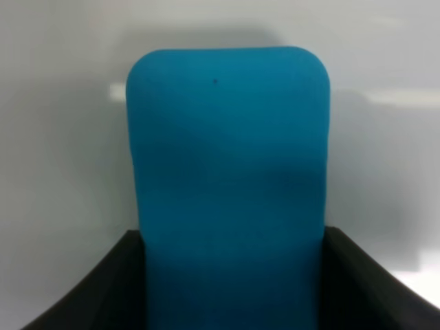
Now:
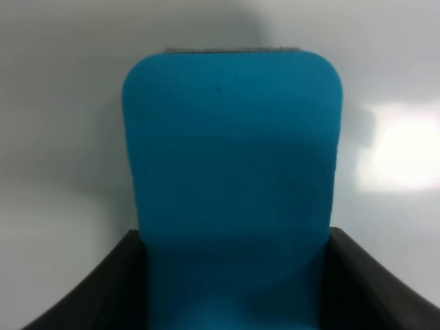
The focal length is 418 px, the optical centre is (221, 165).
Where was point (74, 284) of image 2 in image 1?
on the gripper
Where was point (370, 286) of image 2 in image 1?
on the gripper
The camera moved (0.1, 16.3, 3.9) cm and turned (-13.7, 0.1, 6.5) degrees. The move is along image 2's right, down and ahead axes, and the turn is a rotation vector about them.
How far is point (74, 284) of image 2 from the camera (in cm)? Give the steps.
Same point in image 1: it moves with the camera, so can't triangulate
Depth ≈ 9.1 cm
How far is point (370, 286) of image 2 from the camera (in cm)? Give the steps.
Same point in image 1: it moves with the camera, so can't triangulate
Depth ≈ 10.2 cm
